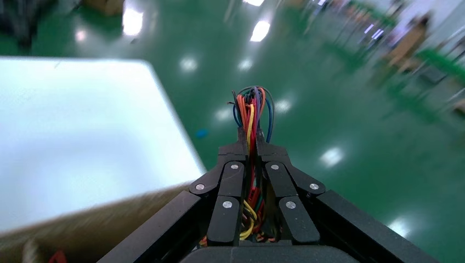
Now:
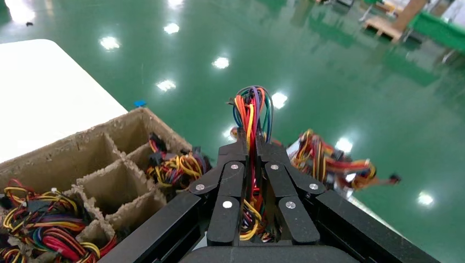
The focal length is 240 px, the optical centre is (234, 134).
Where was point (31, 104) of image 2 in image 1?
[109, 123]
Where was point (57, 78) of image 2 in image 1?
[139, 101]
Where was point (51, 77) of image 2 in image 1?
[134, 100]
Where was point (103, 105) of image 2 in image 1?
[172, 140]
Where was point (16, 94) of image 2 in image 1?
[100, 110]
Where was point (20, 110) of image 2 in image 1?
[97, 127]
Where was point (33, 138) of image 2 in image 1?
[98, 161]
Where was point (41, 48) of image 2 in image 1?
[135, 70]
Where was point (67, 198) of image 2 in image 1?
out of view
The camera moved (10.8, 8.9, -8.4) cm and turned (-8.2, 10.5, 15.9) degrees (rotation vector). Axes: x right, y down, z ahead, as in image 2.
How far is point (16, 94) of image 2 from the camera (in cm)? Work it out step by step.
Match in image 1: (100, 110)
Lens distortion: small
With the camera's turn undone = (100, 110) rotated by (8.2, -10.5, -15.9) degrees = (26, 120)
Parallax in y = 120 - 94 = 26 px
Pixels from centre = 120 - 134 = -14 px
Depth = (focal length × move down - pixels from centre × move ahead) / parallax = (240 × 8.9 - (-14) × (-8.4)) / 26 = (2136 - 117.6) / 26 = 2018.4 / 26 = 77.6 cm
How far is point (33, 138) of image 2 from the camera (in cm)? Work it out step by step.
Match in image 1: (98, 161)
Lens distortion: small
With the camera's turn undone = (98, 161) rotated by (8.2, -10.5, -15.9) degrees = (46, 175)
Parallax in y = 175 - 138 = 37 px
Pixels from centre = 175 - 134 = 41 px
Depth = (focal length × move down - pixels from centre × move ahead) / parallax = (240 × 8.9 - 41 × (-8.4)) / 37 = (2136 - (-344.4)) / 37 = 2480.4 / 37 = 67.0 cm
